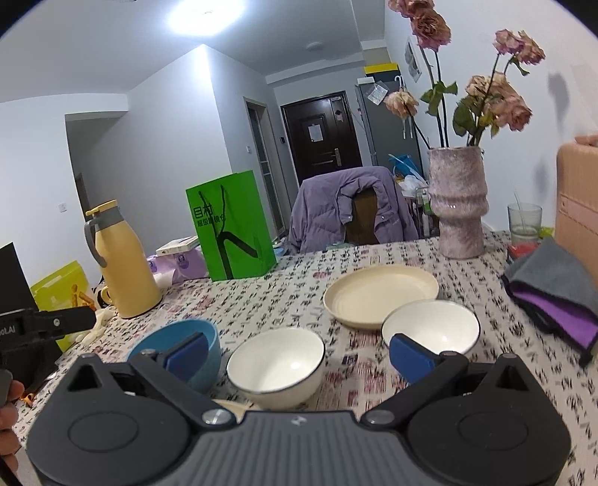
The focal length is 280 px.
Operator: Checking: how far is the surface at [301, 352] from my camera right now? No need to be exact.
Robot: 34cm.
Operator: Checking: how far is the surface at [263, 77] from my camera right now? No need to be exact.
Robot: 392cm.
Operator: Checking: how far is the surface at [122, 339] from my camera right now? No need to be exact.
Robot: 55cm.
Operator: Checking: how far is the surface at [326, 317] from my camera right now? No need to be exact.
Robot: 47cm.
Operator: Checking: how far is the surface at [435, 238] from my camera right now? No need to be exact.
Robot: 68cm.
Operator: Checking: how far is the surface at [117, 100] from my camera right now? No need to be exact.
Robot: 260cm.
